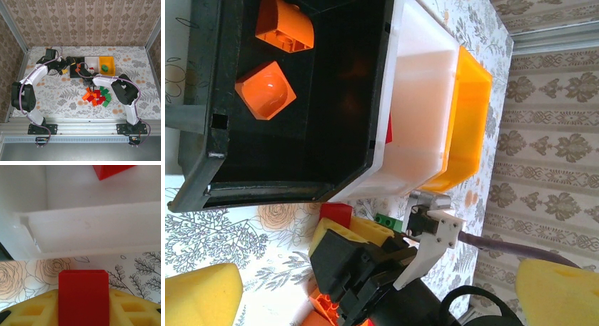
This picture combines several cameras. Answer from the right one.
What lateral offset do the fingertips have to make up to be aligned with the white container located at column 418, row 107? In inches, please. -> 1.9 right
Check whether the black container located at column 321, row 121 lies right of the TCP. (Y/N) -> N
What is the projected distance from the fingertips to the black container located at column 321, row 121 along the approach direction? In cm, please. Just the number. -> 16.7
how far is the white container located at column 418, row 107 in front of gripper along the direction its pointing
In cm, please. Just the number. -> 24.6
